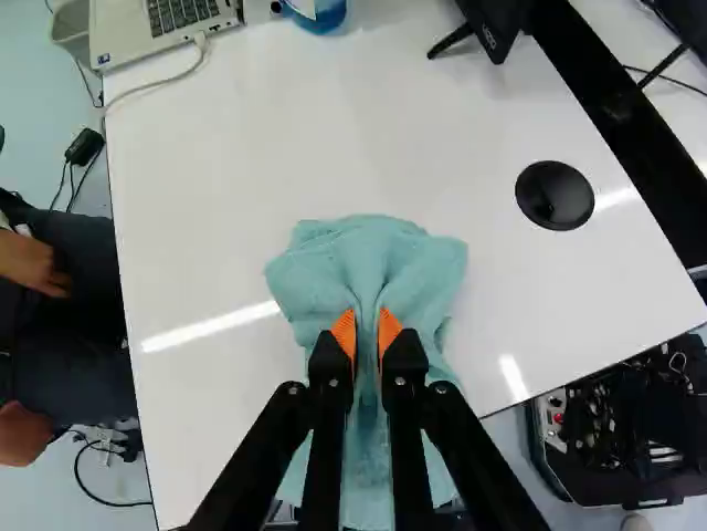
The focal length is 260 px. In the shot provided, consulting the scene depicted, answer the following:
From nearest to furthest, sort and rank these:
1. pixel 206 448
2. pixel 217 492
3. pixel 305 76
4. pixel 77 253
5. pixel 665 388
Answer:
pixel 217 492
pixel 206 448
pixel 305 76
pixel 77 253
pixel 665 388

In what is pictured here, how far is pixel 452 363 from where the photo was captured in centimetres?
25.9

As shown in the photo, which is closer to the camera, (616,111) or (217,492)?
(217,492)

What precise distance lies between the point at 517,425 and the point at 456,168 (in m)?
0.990

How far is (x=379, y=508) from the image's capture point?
0.155m

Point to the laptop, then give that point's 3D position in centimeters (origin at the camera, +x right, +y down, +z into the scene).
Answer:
[120,28], at (-36.2, -36.9, 37.1)

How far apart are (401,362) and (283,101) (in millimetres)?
367

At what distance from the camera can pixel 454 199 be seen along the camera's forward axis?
0.997 feet

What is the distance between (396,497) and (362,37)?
49.6cm

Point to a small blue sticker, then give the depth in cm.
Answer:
(102, 58), 35.8 cm

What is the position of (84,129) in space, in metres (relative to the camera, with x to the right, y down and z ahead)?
(-1.339, -0.701, 1.218)

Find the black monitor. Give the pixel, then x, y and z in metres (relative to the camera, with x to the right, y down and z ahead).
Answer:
[494, 19], at (0.140, -0.275, 0.275)

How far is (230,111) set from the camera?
0.342 meters

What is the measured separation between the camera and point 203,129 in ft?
1.103

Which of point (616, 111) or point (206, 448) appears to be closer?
point (206, 448)

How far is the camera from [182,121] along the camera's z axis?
0.340m

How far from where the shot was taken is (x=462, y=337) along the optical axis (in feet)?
0.872

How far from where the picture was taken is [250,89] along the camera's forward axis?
35.0 cm

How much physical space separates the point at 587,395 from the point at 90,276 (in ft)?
4.440

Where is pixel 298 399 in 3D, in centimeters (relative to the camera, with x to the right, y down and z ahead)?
(-3.0, 5.7, 12.1)
